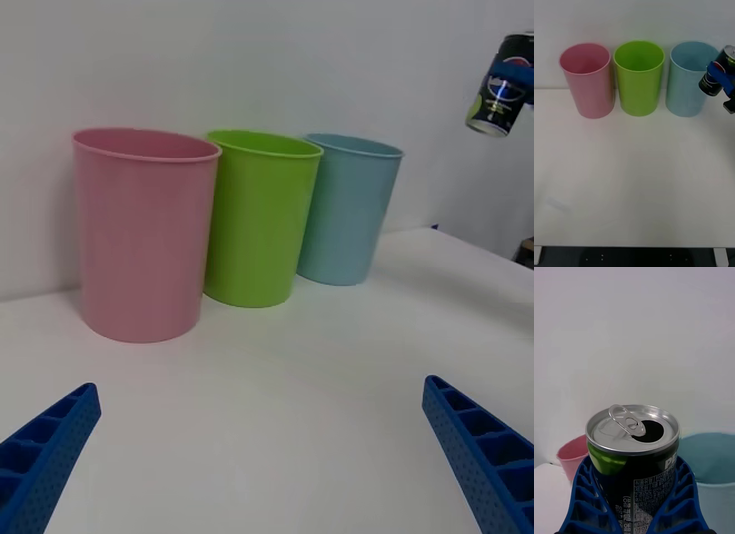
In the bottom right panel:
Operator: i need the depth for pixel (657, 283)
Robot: Roughly 347 millimetres
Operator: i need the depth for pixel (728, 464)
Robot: Roughly 354 millimetres
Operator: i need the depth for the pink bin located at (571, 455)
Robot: Roughly 523 millimetres
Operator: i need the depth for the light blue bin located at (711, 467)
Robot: Roughly 374 millimetres
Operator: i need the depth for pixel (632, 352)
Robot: Roughly 418 millimetres
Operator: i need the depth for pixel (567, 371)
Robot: Roughly 560 millimetres
